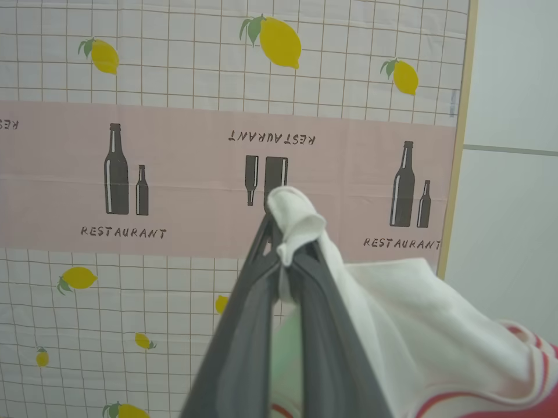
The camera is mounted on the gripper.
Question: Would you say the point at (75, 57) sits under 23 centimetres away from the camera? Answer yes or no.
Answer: no

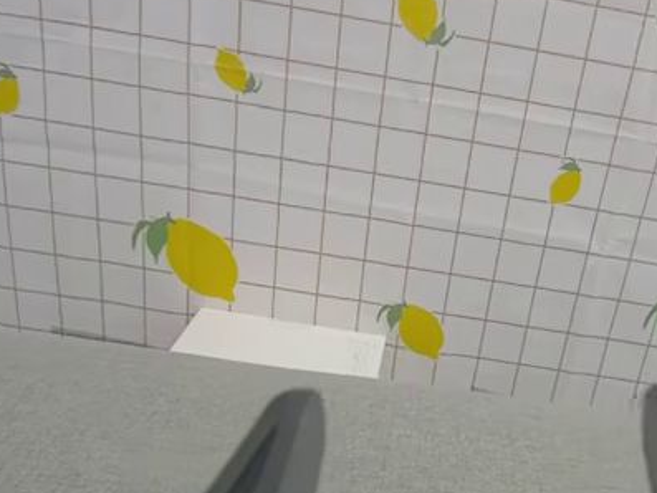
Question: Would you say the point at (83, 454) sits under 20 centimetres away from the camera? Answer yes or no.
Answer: no

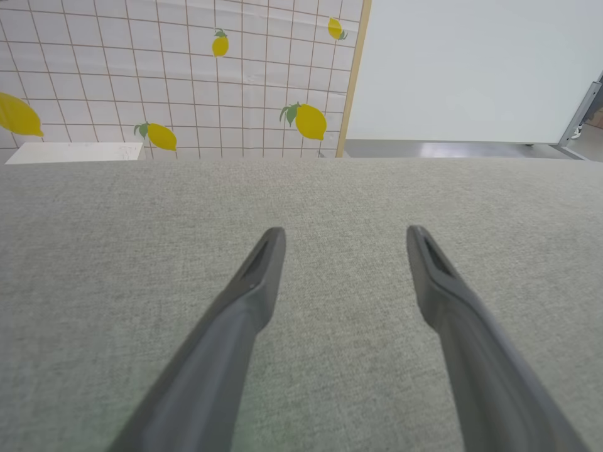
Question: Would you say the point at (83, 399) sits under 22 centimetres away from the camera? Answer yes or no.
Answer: yes

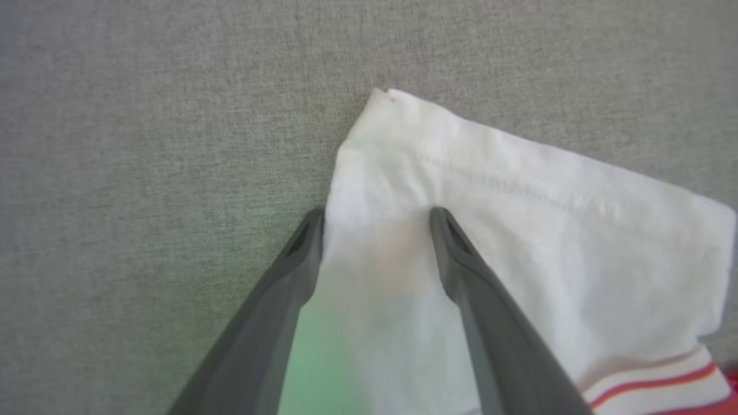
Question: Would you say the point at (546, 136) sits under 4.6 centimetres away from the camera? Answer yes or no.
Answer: no

